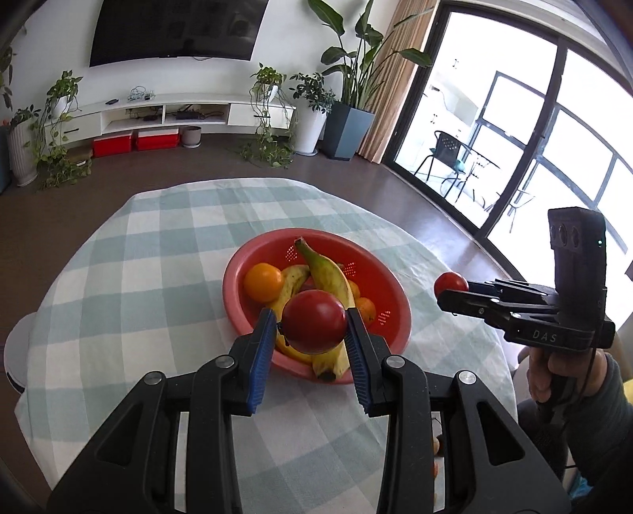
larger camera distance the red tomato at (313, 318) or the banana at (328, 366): The banana.
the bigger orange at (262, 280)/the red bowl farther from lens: The red bowl.
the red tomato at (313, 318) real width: 3.0 centimetres.
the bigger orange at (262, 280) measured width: 3.8 centimetres.
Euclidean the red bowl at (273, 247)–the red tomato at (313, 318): 19.0 centimetres.
